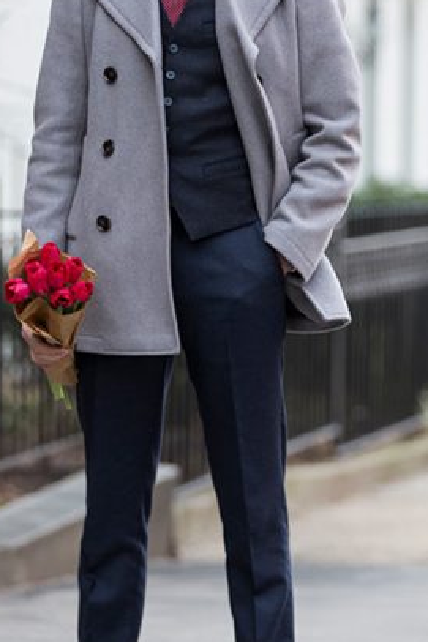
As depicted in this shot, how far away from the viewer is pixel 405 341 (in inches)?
794

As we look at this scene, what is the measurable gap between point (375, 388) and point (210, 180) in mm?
11907

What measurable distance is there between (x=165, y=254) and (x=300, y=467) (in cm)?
1047

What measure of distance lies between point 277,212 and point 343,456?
11216mm

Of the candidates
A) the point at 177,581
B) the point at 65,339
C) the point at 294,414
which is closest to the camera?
the point at 65,339

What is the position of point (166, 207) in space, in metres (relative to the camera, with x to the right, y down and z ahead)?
(-0.09, -0.22, 7.55)

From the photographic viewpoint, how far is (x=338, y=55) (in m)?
7.65

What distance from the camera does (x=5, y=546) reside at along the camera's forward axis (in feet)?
41.8

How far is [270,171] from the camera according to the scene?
7.55 metres

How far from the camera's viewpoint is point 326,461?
18.5m

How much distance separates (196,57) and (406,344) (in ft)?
41.6

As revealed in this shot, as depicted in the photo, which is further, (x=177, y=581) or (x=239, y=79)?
(x=177, y=581)

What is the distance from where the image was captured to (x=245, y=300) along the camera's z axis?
299 inches

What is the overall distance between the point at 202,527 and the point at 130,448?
778cm

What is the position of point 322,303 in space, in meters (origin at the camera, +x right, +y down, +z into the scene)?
(0.21, -0.03, 7.61)

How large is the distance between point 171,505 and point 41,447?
1.76ft

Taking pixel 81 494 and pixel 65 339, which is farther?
pixel 81 494

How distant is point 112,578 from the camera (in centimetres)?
784

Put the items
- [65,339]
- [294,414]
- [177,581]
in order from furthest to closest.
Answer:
[294,414] > [177,581] > [65,339]

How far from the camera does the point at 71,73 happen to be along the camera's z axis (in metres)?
7.79

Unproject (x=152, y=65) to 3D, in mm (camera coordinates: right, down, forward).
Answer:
(-118, -492, 7583)

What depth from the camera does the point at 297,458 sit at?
60.5 ft

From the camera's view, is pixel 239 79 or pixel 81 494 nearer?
pixel 239 79
